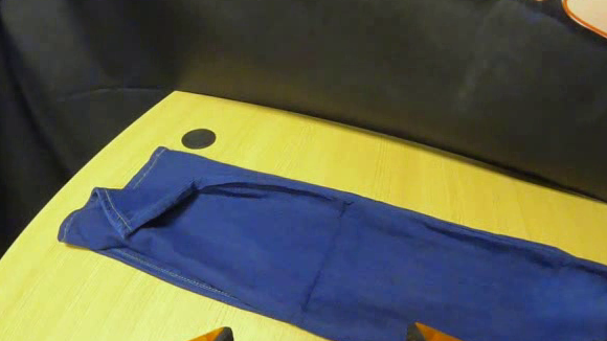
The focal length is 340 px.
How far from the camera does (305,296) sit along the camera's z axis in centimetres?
31.2

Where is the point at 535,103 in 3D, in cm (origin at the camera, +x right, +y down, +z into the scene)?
(35.5, -12.9, 42.1)

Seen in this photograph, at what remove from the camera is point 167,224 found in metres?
0.361

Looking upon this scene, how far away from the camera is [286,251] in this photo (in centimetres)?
35.7

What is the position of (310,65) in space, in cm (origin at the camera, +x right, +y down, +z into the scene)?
(0.9, -18.6, 49.8)

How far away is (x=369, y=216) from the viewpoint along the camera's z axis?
40.7 cm

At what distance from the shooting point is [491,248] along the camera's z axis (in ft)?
1.243

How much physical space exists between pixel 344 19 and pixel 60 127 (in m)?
0.698

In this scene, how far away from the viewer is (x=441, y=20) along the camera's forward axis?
1.250ft

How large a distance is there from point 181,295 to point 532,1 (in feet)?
1.927

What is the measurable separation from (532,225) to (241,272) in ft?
1.451

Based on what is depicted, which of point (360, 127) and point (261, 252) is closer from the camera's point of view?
point (261, 252)

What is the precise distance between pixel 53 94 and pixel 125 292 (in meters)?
0.593

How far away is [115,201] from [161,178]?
0.073m

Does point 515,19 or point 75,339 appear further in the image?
point 515,19

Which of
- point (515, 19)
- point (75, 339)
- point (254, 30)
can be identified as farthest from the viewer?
point (254, 30)

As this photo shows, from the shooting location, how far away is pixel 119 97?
0.619 m

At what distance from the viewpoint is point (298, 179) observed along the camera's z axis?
466mm

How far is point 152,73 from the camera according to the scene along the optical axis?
57.7 centimetres

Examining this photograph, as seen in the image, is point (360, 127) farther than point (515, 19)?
Yes

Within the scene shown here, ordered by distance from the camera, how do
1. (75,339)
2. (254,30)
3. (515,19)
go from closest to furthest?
1. (75,339)
2. (515,19)
3. (254,30)

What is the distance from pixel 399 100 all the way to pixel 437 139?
0.107 metres

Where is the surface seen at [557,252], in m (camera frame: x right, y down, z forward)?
(0.363, 0.126, 0.365)
